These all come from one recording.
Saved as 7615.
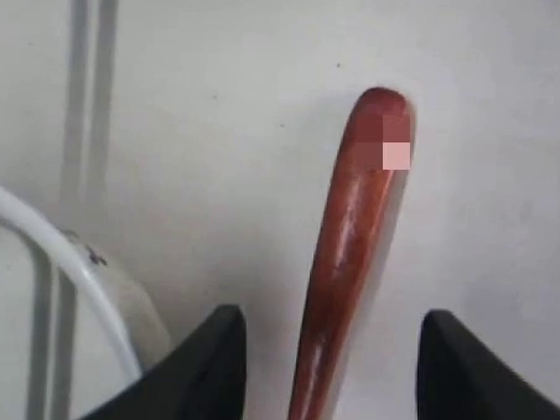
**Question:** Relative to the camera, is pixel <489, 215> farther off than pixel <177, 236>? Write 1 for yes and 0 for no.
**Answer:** 0

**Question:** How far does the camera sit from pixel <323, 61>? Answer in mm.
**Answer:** Roughly 156 mm.

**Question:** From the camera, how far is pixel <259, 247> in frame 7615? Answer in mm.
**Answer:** I'd estimate 164 mm.

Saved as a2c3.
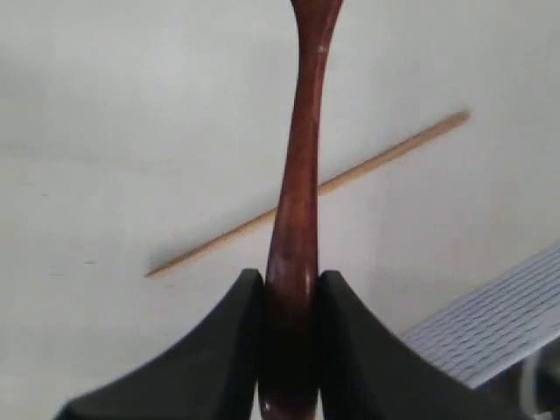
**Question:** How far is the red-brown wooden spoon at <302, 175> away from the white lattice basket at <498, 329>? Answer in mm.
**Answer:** Around 212 mm, point to point.

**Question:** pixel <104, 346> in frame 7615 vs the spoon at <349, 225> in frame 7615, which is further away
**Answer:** That's pixel <104, 346> in frame 7615.

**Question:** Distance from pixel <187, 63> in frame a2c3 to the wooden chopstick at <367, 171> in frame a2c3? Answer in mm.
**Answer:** I'd say 143 mm.

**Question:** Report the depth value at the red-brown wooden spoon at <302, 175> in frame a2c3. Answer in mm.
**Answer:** The red-brown wooden spoon at <302, 175> in frame a2c3 sits about 113 mm away.

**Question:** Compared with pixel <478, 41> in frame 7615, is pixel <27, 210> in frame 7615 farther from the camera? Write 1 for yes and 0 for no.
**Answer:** 0

